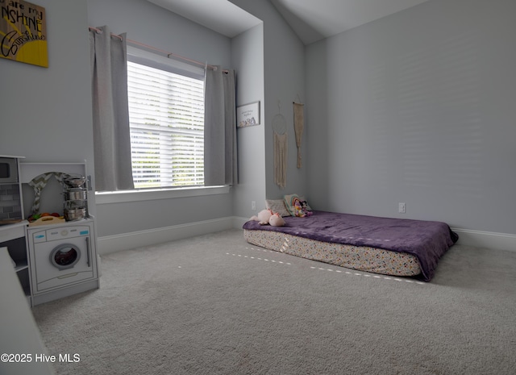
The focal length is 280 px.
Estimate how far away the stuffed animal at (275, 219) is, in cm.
320.3
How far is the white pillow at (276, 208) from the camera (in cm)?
370.3
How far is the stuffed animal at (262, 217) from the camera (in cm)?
335.4
